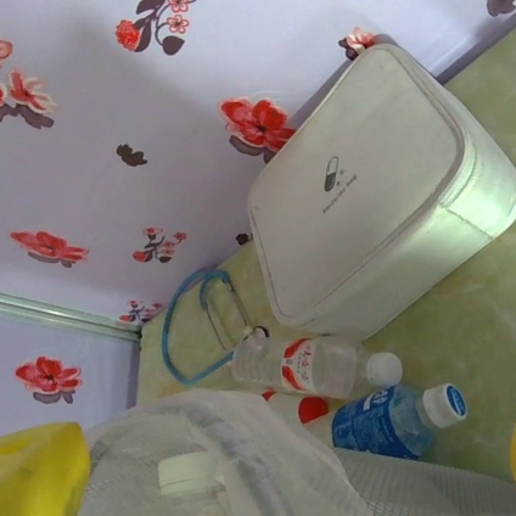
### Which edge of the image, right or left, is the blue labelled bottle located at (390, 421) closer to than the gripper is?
Right.

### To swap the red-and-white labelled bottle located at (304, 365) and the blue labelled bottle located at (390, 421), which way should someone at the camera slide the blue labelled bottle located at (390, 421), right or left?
Left.

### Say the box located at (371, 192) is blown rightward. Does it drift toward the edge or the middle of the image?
The edge.

